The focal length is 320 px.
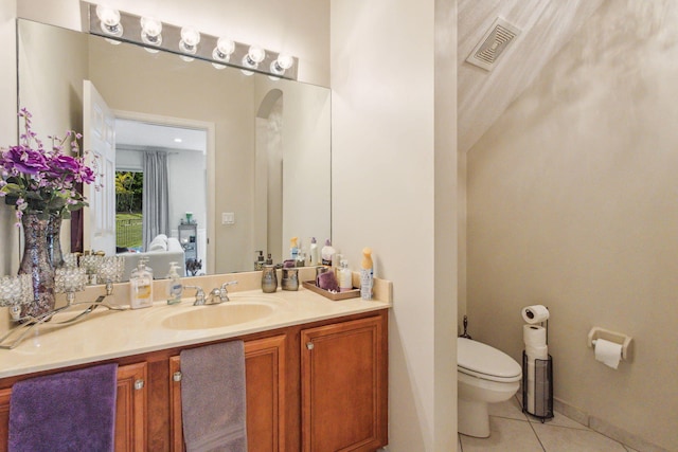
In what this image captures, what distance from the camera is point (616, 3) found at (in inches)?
68.1

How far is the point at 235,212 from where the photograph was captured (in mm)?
1837

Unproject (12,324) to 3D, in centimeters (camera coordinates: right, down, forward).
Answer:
(-118, 36, 114)

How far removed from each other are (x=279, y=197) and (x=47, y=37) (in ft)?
4.08

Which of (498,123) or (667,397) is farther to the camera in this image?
(498,123)

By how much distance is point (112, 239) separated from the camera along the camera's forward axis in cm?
150

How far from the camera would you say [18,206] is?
3.49 ft

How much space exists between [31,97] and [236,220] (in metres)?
0.99

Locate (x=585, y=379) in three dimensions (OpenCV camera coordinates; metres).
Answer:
(1.46, 0.91, 1.87)

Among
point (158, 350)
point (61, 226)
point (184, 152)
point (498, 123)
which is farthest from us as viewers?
point (498, 123)

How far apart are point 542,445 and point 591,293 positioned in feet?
2.90

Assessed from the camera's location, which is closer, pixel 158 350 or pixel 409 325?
pixel 158 350

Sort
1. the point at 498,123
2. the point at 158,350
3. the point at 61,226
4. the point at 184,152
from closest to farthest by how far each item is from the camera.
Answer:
the point at 158,350 < the point at 61,226 < the point at 184,152 < the point at 498,123

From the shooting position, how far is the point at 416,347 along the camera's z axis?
4.52 feet

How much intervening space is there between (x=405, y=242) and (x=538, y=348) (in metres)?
1.26

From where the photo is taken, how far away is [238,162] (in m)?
1.85

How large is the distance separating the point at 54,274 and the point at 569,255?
8.56 feet

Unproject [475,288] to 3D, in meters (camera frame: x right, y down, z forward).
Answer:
(1.10, 0.51, 2.56)

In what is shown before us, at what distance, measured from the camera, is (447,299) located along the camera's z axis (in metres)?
1.33

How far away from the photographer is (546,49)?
1947mm

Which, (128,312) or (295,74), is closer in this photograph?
(128,312)

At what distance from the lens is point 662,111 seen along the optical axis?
1581 mm

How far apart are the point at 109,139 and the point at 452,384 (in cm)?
192
